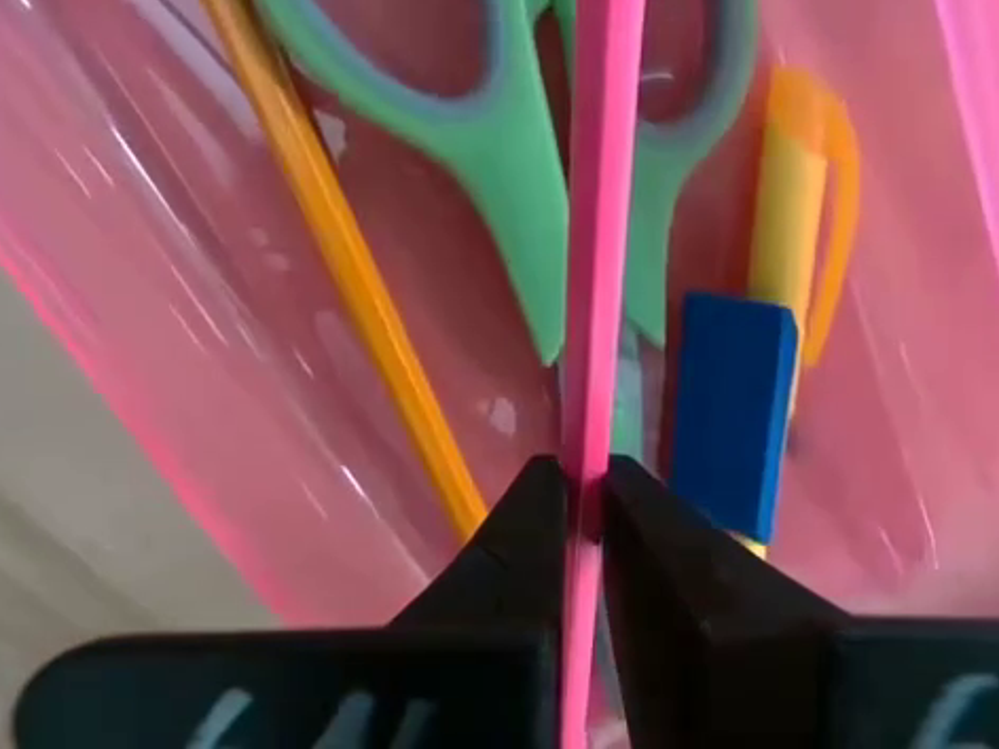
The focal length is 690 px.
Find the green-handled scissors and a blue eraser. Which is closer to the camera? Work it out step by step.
Green-handled scissors: at (481, 132), depth ≈ 11.0 cm
Blue eraser: at (735, 371), depth ≈ 13.0 cm
Depths: 11.0 < 13.0
Closer: green-handled scissors
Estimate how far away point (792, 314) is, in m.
0.128
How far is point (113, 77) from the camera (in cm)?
11.0
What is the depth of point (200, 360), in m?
0.127
